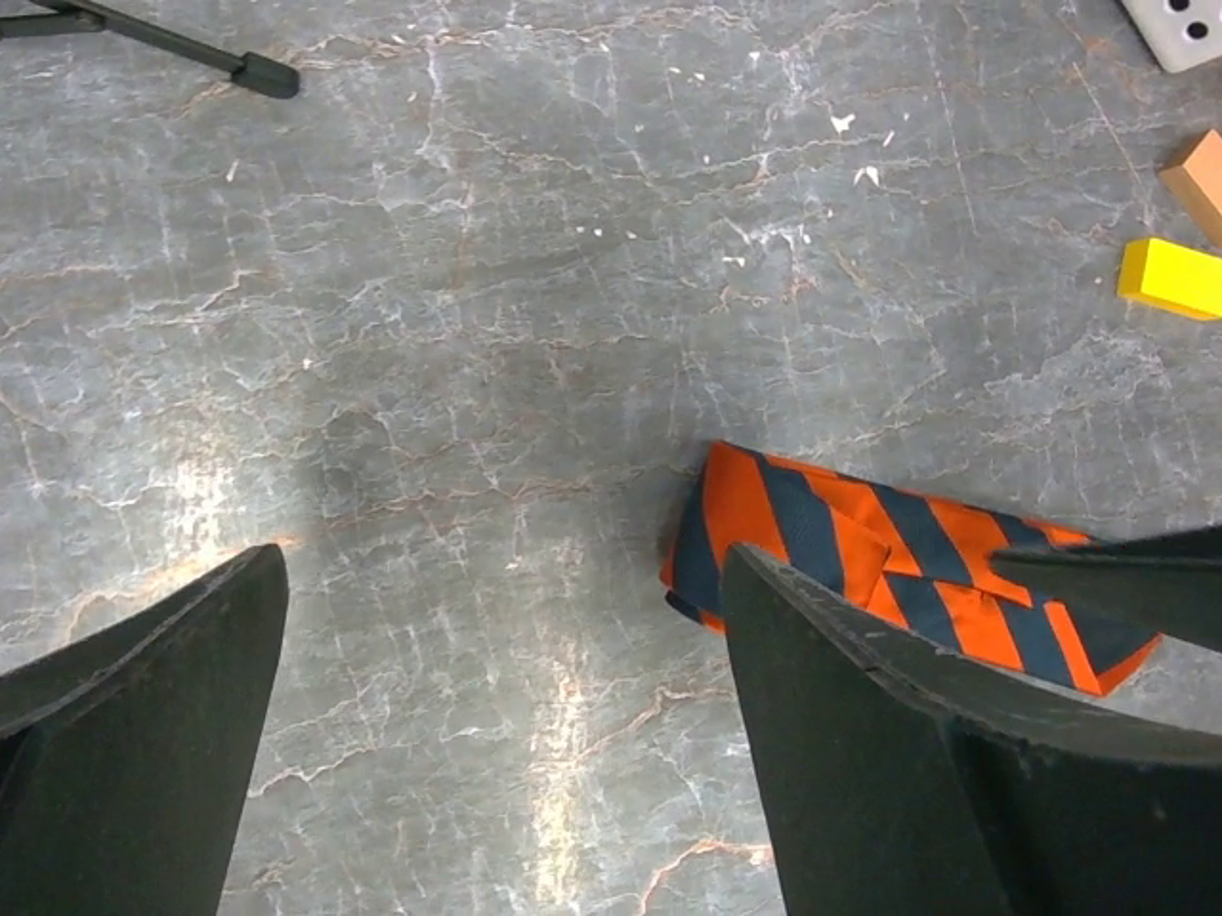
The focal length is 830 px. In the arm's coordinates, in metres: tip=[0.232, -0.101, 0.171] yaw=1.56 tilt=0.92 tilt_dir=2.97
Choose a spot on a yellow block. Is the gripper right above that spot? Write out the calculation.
Yellow block: at (1177, 277)
Spot straight below the gripper: (417, 519)
Offset right in the image ≈ 0.335 m
Offset up in the image ≈ 0.102 m
Image right, in the arm's axes = (cos(yaw), sin(yaw)) = (cos(1.56), sin(1.56)) = (0.011, 1.000)
Image up, in the arm's axes = (-sin(yaw), cos(yaw)) = (-1.000, 0.011)
Move = offset right × image right + offset up × image up = 0.335 × (0.011, 1.000) + 0.102 × (-1.000, 0.011) = (-0.098, 0.336) m
New position = tip + move = (0.232, -0.101) + (-0.098, 0.336) = (0.134, 0.235) m
Distance to move = √((-0.098)² + 0.336²) = 0.350 m
Lined up (within 0.02 m)? 0.350 ≥ 0.02, so no
